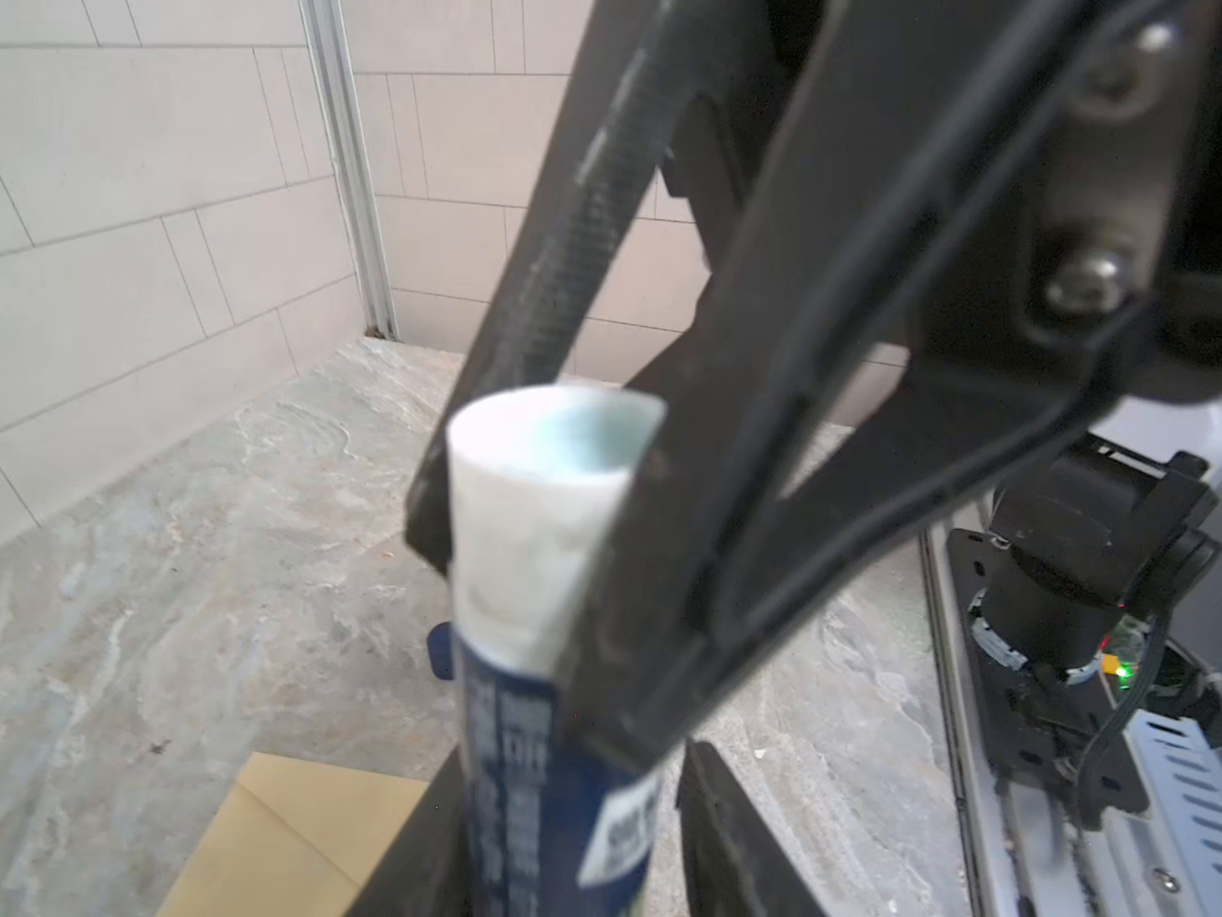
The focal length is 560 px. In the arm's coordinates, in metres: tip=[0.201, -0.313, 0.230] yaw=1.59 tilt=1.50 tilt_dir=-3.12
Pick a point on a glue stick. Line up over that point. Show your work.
Glue stick: at (544, 522)
Where the gripper would land: (575, 772)
Offset right in the image ≈ -0.001 m
Offset up in the image ≈ -0.017 m, after correcting for the viewing angle (in raw pixels, the point is above the landing spot)
Image right, in the arm's axes = (cos(yaw), sin(yaw)) = (cos(1.59), sin(1.59)) = (-0.019, 1.000)
Image up, in the arm's axes = (-sin(yaw), cos(yaw)) = (-1.000, -0.019)
Move = offset right · image right + offset up · image up = -0.001 · (-0.019, 1.000) + (-0.017) · (-1.000, -0.019) = (0.017, -0.001) m
New position = tip + move = (0.201, -0.313) + (0.017, -0.001) = (0.218, -0.314) m
Length of the move = √(0.017² + (-0.001)²) = 0.017 m
Lined up to begin with (within 0.02 m)? 0.017 < 0.02, so yes
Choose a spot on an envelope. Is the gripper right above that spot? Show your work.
Envelope: at (291, 834)
Where the gripper would land: (575, 772)
Offset right in the image ≈ -0.155 m
Offset up in the image ≈ 0.101 m, after correcting for the viewing angle (in raw pixels, the point is below the landing spot)
Image right, in the arm's axes = (cos(yaw), sin(yaw)) = (cos(1.59), sin(1.59)) = (-0.019, 1.000)
Image up, in the arm's axes = (-sin(yaw), cos(yaw)) = (-1.000, -0.019)
Move = offset right · image right + offset up · image up = -0.155 · (-0.019, 1.000) + 0.101 · (-1.000, -0.019) = (-0.098, -0.157) m
New position = tip + move = (0.201, -0.313) + (-0.098, -0.157) = (0.103, -0.470) m
Length of the move = √((-0.098)² + (-0.157)²) = 0.185 m
Lined up (within 0.02 m)? 0.185 ≥ 0.02, so no
